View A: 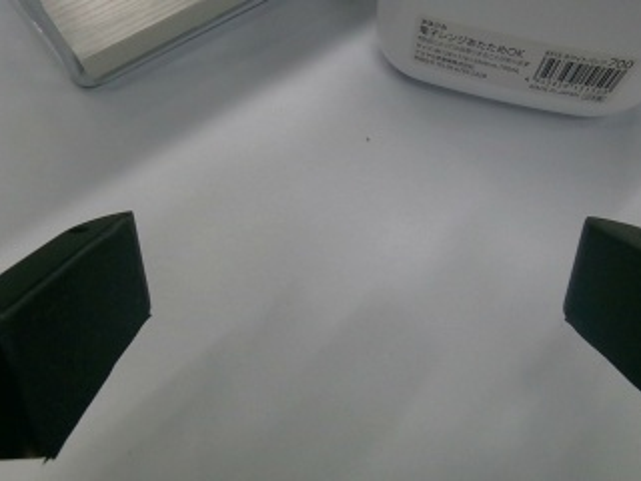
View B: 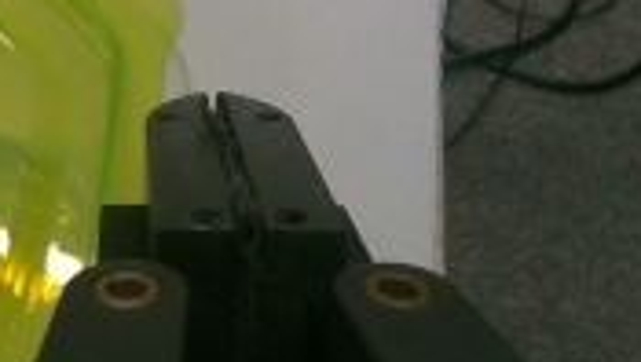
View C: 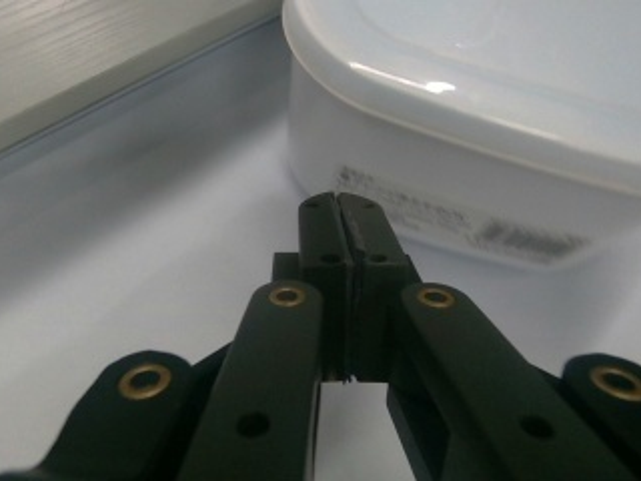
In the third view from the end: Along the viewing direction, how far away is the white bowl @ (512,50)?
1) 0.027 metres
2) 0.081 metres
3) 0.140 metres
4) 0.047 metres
3)
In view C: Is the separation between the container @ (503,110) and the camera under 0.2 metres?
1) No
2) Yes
2)
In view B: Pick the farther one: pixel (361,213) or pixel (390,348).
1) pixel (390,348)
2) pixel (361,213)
2)
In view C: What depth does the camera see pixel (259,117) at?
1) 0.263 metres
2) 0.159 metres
2)
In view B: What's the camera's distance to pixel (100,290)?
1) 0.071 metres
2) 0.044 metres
1)
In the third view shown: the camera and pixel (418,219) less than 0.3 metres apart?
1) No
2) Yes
2)
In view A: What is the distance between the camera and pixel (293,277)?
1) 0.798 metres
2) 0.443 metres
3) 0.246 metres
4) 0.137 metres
4)
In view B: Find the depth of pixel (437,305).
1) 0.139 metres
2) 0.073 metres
2)
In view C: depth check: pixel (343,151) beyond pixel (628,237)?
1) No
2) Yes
1)
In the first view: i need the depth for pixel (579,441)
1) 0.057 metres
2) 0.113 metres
2)
